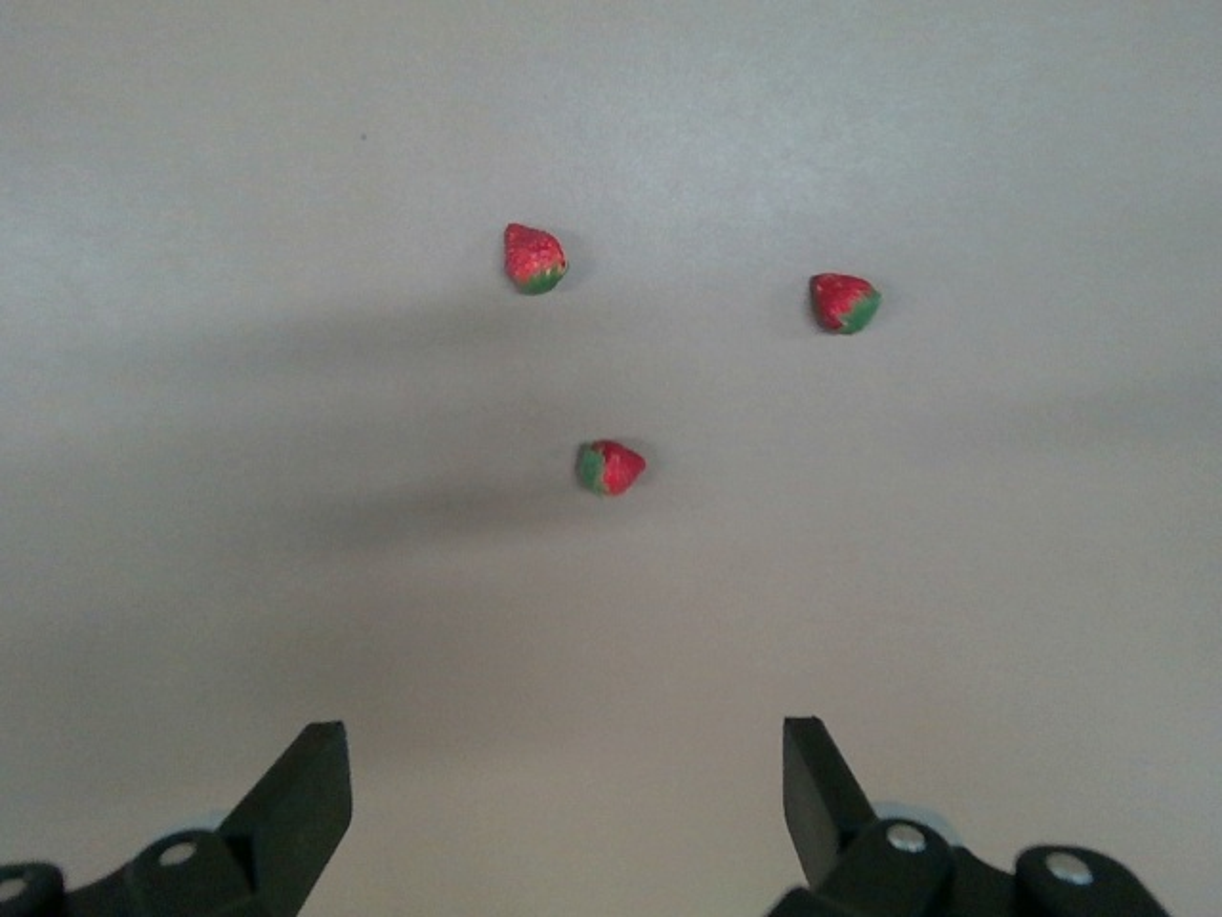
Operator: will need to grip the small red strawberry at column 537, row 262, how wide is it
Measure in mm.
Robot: Approximately 32 mm.
